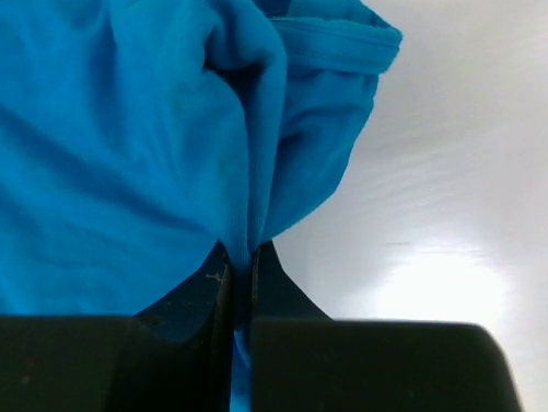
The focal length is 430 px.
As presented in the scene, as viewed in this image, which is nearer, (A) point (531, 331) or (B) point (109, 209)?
(B) point (109, 209)

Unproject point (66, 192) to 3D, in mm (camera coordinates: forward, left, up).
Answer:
(173, 85, 6)

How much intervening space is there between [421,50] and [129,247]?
139mm

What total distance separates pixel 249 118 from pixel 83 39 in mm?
74

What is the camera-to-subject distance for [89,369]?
3.2 cm

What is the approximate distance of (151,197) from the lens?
16.6 cm

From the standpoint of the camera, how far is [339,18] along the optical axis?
5.64 inches

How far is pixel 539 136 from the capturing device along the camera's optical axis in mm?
170

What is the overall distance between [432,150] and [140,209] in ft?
0.39

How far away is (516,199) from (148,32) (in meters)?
0.16

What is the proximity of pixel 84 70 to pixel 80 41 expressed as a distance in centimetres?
1.1

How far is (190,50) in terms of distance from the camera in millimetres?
124

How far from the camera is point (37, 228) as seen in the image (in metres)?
0.18

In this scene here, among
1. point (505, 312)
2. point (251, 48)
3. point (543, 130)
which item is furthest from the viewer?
point (505, 312)

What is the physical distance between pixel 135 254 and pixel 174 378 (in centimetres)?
13.3

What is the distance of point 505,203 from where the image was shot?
178 millimetres

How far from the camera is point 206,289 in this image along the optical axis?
0.305 feet

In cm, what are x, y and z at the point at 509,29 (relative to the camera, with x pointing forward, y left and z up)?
(15.9, -8.8, 6.6)

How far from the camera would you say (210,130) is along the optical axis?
129mm

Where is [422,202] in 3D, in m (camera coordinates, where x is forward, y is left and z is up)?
(0.180, -0.062, 0.002)

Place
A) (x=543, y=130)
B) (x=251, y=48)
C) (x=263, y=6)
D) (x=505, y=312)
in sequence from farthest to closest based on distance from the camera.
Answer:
(x=505, y=312), (x=543, y=130), (x=263, y=6), (x=251, y=48)

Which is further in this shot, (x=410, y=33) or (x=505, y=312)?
(x=505, y=312)

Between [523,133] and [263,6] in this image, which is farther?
[523,133]
